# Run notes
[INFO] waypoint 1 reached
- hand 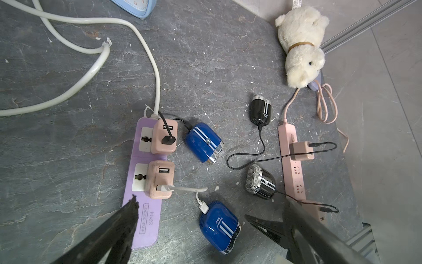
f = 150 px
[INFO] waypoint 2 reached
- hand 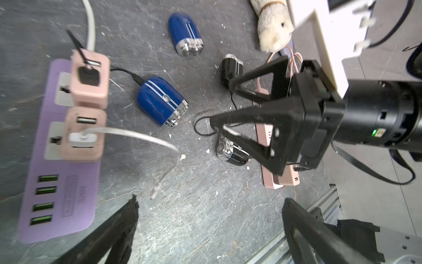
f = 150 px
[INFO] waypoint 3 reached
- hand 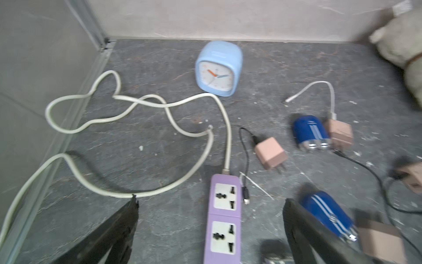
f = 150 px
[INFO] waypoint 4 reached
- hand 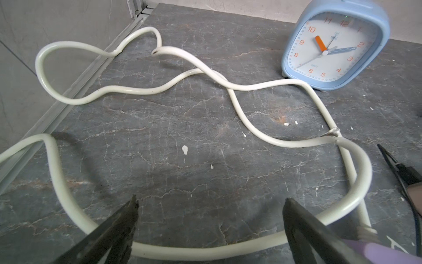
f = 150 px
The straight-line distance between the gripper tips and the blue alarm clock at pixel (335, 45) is 21.8 cm.
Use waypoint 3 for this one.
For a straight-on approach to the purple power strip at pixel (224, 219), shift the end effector 2.2 cm right and 12.3 cm down.
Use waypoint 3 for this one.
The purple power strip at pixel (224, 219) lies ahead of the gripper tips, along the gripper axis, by 7.3 cm.
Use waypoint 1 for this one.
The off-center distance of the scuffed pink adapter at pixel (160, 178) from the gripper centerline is 5.8 cm left.
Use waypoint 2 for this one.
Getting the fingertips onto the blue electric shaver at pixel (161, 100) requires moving 6.8 cm left, 2.5 cm up and 13.8 cm forward.
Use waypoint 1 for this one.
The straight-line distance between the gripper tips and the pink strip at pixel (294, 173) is 35.5 cm.
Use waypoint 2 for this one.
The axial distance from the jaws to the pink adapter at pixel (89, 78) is 5.8 cm.
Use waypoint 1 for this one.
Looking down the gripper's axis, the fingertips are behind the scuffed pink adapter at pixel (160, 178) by 6.5 cm.
